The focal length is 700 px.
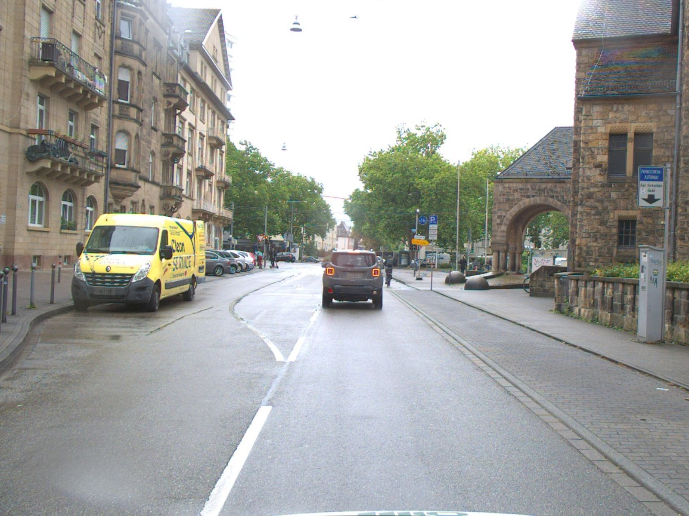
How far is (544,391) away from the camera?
789cm

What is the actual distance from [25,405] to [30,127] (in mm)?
25514

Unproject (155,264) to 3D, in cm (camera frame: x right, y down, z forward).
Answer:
(-475, 16, 1769)

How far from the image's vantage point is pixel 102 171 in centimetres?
3554

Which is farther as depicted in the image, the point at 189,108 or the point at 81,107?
the point at 189,108

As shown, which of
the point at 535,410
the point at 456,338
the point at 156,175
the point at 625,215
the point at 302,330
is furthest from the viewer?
the point at 156,175

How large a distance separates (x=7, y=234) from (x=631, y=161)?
23.9 m

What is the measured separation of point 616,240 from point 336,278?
10.0 metres

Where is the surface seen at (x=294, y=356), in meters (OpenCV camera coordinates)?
(-0.75, 1.42, 10.52)

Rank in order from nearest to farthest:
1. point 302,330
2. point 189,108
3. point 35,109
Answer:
point 302,330 < point 35,109 < point 189,108

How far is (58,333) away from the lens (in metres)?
12.5

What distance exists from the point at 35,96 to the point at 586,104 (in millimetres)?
22339

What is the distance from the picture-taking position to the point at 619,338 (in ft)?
42.9

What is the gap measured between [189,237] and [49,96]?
14.0 metres

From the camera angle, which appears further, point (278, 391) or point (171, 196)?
point (171, 196)

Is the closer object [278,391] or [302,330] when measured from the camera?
[278,391]

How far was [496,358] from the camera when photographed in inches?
410

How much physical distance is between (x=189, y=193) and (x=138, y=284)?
45776 mm

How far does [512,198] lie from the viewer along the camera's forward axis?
47111 millimetres

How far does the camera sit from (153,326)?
46.8ft

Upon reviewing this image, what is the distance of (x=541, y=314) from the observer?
1880cm

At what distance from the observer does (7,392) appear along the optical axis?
25.2 ft

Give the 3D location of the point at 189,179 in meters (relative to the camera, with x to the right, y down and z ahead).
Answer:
(-13.56, -6.58, 61.72)
